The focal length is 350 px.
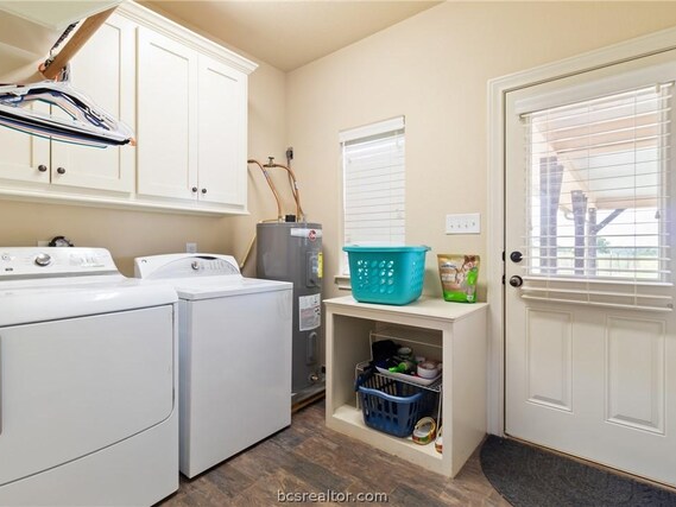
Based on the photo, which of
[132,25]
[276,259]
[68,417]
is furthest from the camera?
[276,259]

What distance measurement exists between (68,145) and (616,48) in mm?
2604

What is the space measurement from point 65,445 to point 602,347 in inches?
90.5

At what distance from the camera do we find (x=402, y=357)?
2.19m

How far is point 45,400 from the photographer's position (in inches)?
44.2

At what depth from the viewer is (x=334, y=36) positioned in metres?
2.54

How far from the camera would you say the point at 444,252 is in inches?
87.5

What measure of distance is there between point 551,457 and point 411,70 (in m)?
2.41

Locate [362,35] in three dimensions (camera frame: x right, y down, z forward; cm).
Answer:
(18, -158, 253)

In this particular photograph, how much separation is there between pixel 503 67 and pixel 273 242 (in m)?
1.75

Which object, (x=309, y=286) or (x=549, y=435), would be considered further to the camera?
(x=309, y=286)

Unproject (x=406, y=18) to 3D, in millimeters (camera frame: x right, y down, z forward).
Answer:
(460, -1577, 2348)

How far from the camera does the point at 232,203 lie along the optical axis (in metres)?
2.32

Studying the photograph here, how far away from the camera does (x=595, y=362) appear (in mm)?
1747

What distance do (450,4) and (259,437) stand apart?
9.18 feet

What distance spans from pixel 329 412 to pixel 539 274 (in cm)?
143

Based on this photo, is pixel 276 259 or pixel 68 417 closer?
pixel 68 417

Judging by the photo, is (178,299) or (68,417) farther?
(178,299)

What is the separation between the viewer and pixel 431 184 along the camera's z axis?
2.27 meters

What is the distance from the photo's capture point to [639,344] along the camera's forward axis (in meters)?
1.64

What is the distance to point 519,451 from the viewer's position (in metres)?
1.86

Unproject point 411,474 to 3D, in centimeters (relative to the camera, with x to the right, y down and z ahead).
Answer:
(35, 107, 169)

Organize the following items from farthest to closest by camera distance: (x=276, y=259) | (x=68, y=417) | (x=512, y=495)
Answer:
(x=276, y=259) > (x=512, y=495) > (x=68, y=417)
